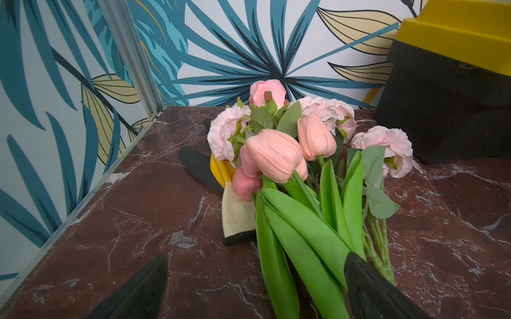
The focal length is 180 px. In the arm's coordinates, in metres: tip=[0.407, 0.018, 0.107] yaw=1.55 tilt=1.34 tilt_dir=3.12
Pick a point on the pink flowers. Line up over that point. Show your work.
Pink flowers: at (273, 157)
Spot straight below the gripper: (253, 308)
Offset right in the picture ≈ 0.014 m
Offset up in the picture ≈ 0.065 m
Picture right, in the arm's axes = (cos(yaw), sin(yaw)) = (cos(1.55), sin(1.55)) = (0.021, 1.000)
Picture up, in the arm's axes = (-sin(yaw), cos(yaw)) = (-1.000, 0.021)
Move = offset right × picture right + offset up × picture up = 0.014 × (0.021, 1.000) + 0.065 × (-1.000, 0.021) = (-0.065, 0.015) m
Goal = tip + move = (0.407, 0.018) + (-0.065, 0.015) = (0.342, 0.033) m
Length of the move = √((-0.065)² + 0.015²) = 0.067 m
Already lined up (within 0.02 m)? 0.067 ≥ 0.02, so no
